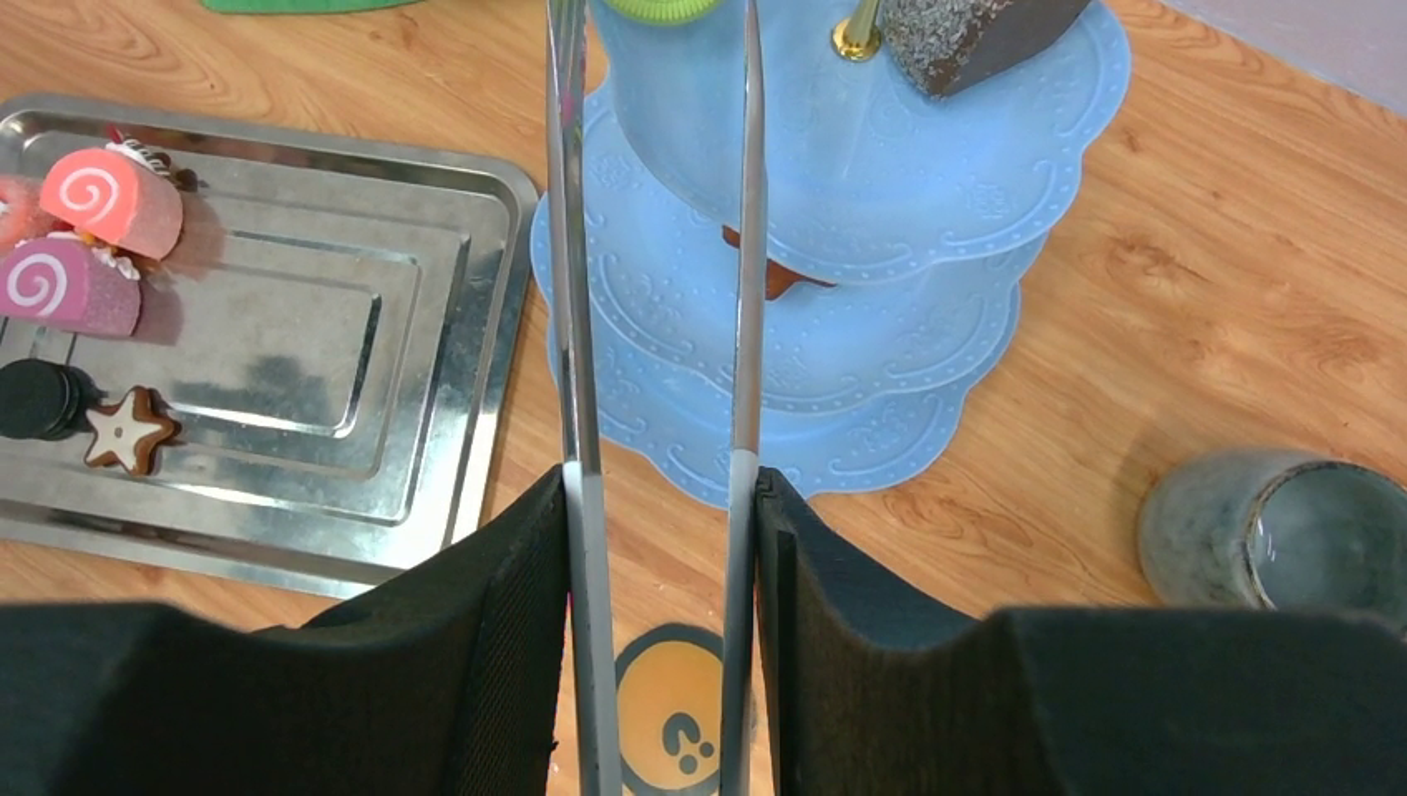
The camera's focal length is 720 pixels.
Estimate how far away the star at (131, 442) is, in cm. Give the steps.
Physical size ≈ 4.8 cm
Edge pixels: (130, 473), (133, 388)
Apparent size = √((133 − 130)² + (473 − 388)²) = 85 px
Distance = focal length × physical size ÷ apparent size = 720 × 4.8 ÷ 85 = 40.7 cm
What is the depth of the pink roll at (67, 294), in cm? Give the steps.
Physical size ≈ 4.8 cm
Edge pixels: (61, 329), (78, 243)
Apparent size = √((78 − 61)² + (329 − 243)²) = 88 px
Distance = focal length × physical size ÷ apparent size = 720 × 4.8 ÷ 88 = 39.3 cm
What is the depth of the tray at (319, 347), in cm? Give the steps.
Physical size ≈ 25.9 cm
Edge pixels: (210, 572), (273, 129)
Apparent size = √((273 − 210)² + (572 − 129)²) = 447 px
Distance = focal length × physical size ÷ apparent size = 720 × 25.9 ÷ 447 = 41.7 cm
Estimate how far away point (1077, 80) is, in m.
0.208
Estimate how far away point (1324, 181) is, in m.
0.407
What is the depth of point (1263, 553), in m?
0.367
